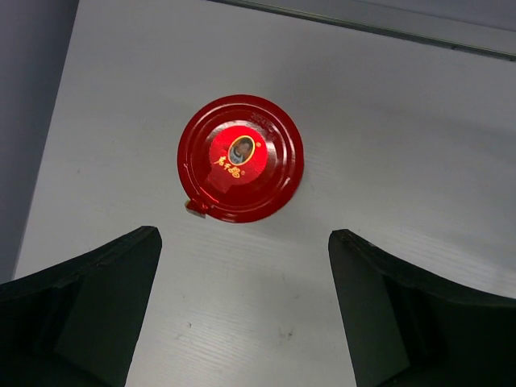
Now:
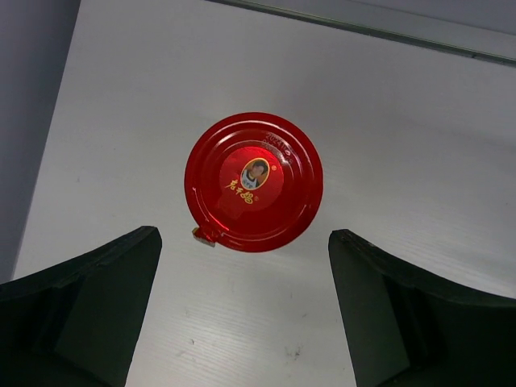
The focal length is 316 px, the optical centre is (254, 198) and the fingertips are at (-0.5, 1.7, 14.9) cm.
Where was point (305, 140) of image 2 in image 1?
[287, 121]
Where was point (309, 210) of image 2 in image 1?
[291, 183]
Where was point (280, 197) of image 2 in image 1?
[265, 172]
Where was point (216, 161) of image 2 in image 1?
[206, 139]
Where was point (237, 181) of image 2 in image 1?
[225, 157]
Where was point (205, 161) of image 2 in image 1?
[196, 140]
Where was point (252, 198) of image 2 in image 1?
[239, 172]
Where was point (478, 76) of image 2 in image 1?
[458, 67]
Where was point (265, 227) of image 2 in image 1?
[251, 199]
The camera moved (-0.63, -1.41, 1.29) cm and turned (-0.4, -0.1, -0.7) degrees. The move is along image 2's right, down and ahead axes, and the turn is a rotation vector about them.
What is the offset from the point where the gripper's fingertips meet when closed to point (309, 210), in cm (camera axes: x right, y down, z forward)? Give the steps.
In image 1: (291, 183)
Lens distortion: small
With the camera's turn undone = (291, 183) rotated by (0.4, 0.1, 0.7) degrees = (292, 181)
Parallax in y = 181 - 210 = -29 px
Pixels from centre = 181 - 198 = -17 px
Depth = (focal length * move down - pixels from centre * move ahead) / parallax = (316 * (-1.41) - (-17) * 1.29) / (-29) = (-445.56 - (-21.93)) / (-29) = -423.63 / (-29) = 14.6 cm
Right of the camera = (x - centre x) * depth / focal length = (309 - 254) * 14.6 / 316 = 2.5 cm
Down from the camera = (y - centre y) * depth / focal length = (210 - 198) * 14.6 / 316 = 0.6 cm
Offset = (right, down, depth) - fingertips = (2.5, 0.6, 14.6) - (-0.5, 1.7, 14.9) = (3.0, -1.1, -0.3) cm
Between the fingers? maybe
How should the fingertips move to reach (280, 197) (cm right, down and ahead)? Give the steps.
In image 1: (265, 172)
Lens distortion: small
With the camera's turn undone = (265, 172) rotated by (0.4, 0.1, 0.7) degrees = (266, 170)
Parallax in y = 170 - 197 = -27 px
Pixels from centre = 170 - 198 = -28 px
Depth = (focal length * move down - pixels from centre * move ahead) / parallax = (316 * (-1.41) - (-28) * 1.29) / (-27) = (-445.56 - (-36.12)) / (-27) = -409.44 / (-27) = 15.2 cm
Right of the camera = (x - centre x) * depth / focal length = (280 - 254) * 15.2 / 316 = 1.3 cm
Down from the camera = (y - centre y) * depth / focal length = (197 - 198) * 15.2 / 316 = 0.0 cm
Offset = (right, down, depth) - fingertips = (1.3, 0.0, 15.2) - (-0.5, 1.7, 14.9) = (1.8, -1.7, 0.3) cm
Between the fingers? no
